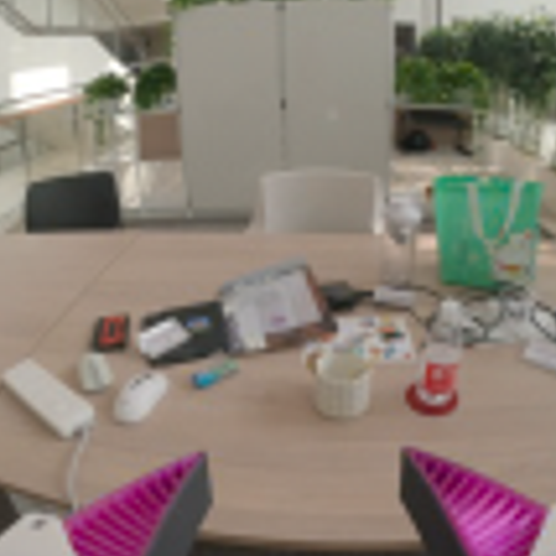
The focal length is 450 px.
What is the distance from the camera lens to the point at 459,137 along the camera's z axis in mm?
3419

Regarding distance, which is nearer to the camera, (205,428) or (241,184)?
(205,428)

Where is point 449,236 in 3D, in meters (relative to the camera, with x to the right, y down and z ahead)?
(0.393, -0.097, 0.993)

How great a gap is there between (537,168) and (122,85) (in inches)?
143.55

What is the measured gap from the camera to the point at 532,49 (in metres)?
3.50

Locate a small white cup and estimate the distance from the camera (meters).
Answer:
[355, 371], 0.692 meters

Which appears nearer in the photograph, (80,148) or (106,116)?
(106,116)

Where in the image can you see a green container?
(485, 226)

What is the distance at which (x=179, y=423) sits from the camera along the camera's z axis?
66.9 cm

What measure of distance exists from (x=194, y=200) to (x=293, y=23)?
4.870 ft

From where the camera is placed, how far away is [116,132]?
345.0 centimetres

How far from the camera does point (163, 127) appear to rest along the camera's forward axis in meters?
3.26

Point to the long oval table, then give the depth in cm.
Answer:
(38, 433), 63.3 cm

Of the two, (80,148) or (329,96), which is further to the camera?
(80,148)

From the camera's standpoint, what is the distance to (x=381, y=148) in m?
3.10

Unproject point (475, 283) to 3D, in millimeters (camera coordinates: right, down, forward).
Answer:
(464, 11, 1001)

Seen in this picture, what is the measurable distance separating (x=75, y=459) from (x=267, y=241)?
852mm

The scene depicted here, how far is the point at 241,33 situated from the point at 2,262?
2.37 m

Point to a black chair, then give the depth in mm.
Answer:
(70, 205), 1777 mm

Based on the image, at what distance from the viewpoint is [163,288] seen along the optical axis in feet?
3.50

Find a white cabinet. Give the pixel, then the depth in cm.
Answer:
[288, 96], 300.3 cm

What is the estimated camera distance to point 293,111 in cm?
304.2
